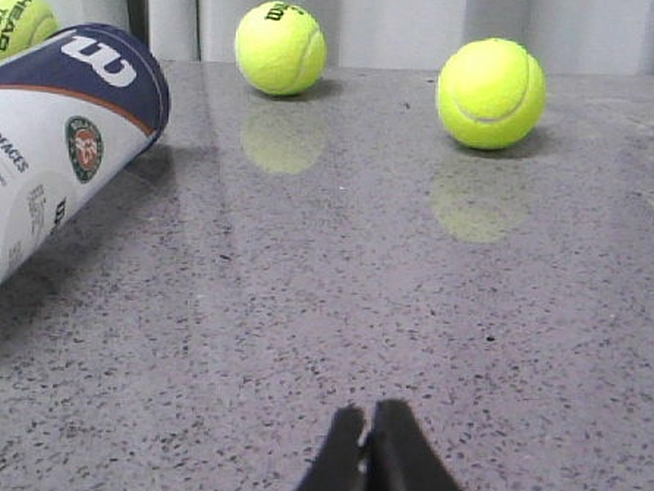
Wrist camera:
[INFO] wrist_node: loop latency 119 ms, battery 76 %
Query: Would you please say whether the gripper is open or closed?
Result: Closed, or nearly so.
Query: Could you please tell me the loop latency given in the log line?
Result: 119 ms
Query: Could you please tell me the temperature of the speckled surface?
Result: Can't tell from the photo.
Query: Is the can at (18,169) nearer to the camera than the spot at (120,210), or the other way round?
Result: The can at (18,169).
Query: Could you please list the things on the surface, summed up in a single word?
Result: Tennis-gear
